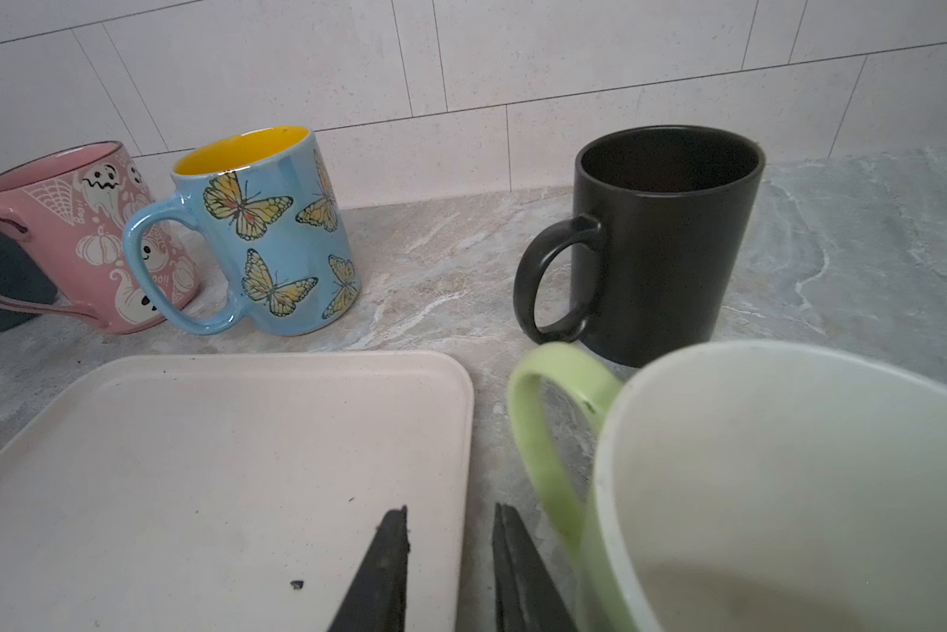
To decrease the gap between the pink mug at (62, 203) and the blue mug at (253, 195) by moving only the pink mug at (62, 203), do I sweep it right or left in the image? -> right
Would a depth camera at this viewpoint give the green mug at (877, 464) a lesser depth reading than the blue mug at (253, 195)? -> yes
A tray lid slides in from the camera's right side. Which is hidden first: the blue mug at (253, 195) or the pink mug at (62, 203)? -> the blue mug
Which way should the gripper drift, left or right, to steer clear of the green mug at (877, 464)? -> left
